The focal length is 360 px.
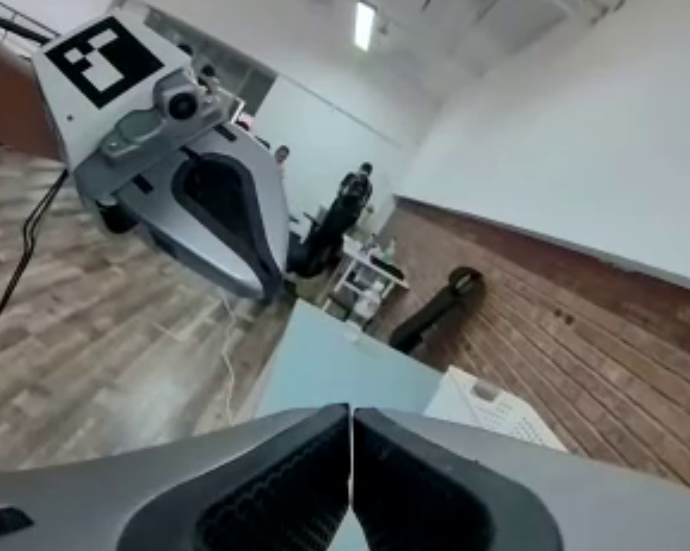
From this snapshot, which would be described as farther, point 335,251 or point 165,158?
point 335,251

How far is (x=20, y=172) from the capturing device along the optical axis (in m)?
2.218

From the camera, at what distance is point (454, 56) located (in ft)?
11.137

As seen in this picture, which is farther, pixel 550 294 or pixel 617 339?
pixel 550 294

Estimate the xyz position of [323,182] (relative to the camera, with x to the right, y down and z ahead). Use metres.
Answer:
(-0.301, -1.284, 4.868)

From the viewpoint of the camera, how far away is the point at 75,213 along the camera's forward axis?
90.99 inches

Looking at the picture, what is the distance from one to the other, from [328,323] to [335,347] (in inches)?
6.34

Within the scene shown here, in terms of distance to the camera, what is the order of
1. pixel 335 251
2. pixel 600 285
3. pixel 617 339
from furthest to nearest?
pixel 335 251
pixel 600 285
pixel 617 339

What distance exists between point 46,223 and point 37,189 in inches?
21.36

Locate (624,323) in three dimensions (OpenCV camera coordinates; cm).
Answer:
(78.0, 15.3, 87.3)

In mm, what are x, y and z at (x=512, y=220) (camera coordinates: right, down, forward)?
(752, -235, 1524)

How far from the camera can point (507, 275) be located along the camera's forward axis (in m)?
1.574

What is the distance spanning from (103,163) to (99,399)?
1.468 meters

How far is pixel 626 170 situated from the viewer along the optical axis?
94.0 centimetres

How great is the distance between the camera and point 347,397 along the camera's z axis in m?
0.861

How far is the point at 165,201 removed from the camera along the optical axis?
18.8 cm

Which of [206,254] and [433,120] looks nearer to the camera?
[206,254]

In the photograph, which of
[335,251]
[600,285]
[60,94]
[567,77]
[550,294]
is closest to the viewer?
[60,94]

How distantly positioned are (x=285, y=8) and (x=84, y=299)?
4.794m

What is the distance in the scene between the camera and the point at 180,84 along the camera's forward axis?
0.184 m

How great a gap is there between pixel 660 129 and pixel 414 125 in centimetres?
416.3

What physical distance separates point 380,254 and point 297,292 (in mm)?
905

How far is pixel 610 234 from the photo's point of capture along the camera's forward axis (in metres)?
0.919
